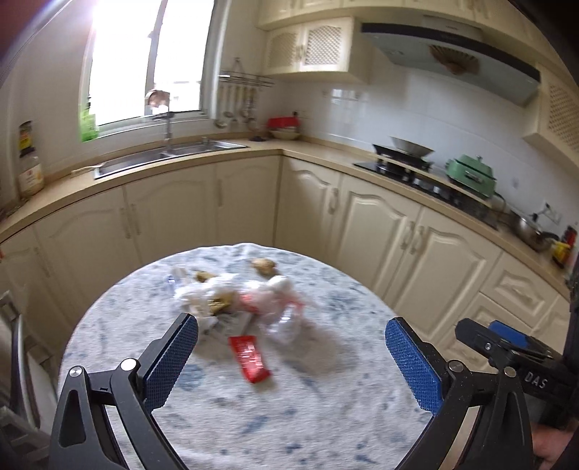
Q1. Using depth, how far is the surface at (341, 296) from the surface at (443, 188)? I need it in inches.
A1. 39.3 in

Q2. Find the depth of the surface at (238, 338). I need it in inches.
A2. 11.9 in

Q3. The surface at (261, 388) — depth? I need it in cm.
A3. 25.1 cm

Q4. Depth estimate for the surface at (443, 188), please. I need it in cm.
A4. 97.2 cm

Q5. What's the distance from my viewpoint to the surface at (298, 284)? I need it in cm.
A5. 42.1 cm

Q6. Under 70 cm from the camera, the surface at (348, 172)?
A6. Nope

